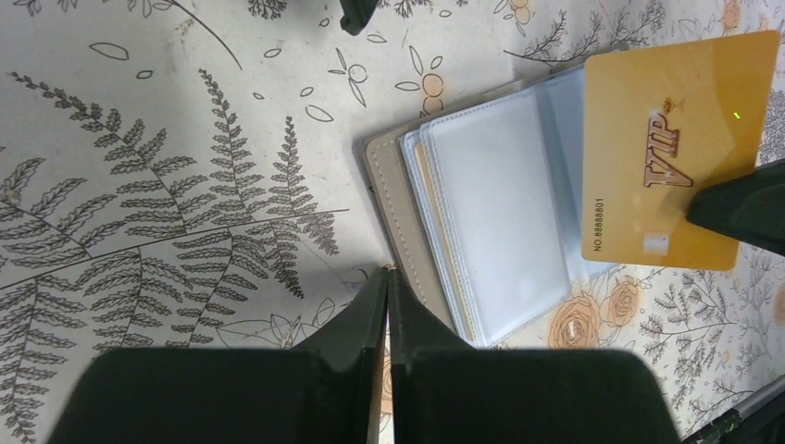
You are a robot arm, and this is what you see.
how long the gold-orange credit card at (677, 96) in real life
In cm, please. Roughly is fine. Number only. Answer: 8
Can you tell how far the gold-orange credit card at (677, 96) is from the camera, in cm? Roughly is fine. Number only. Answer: 14
